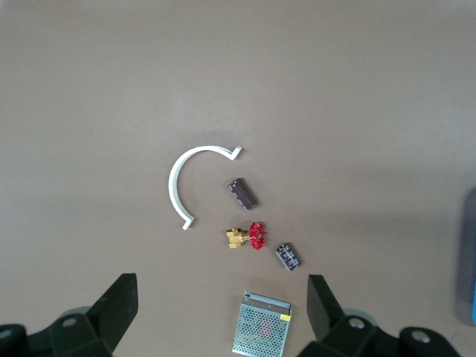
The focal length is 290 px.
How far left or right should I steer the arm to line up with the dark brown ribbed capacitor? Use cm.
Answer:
1.4 cm to the right
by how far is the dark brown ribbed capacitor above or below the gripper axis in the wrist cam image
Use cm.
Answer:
0.6 cm up
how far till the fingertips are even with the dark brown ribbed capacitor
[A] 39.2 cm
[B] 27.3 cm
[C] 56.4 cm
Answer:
[A]
